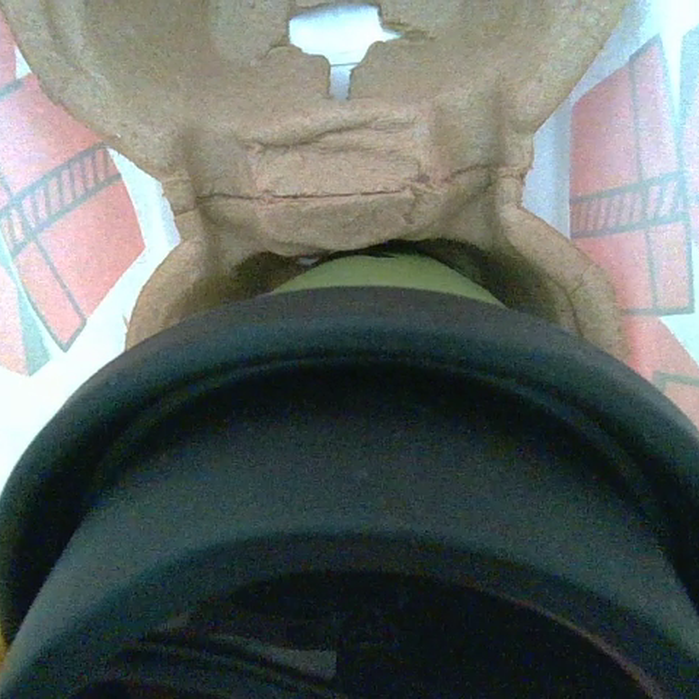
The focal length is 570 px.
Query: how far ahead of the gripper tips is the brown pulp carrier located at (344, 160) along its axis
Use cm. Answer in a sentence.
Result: Counting only the direction the gripper points, the brown pulp carrier located at (344, 160) is ahead of the jaw tips by 6.2 centimeters.
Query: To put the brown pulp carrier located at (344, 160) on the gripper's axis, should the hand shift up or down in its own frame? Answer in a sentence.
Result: In the gripper frame, the vertical direction toward the brown pulp carrier located at (344, 160) is up.
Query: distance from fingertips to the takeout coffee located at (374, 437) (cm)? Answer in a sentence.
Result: The gap between the jaw tips and the takeout coffee located at (374, 437) is about 4.2 centimeters.
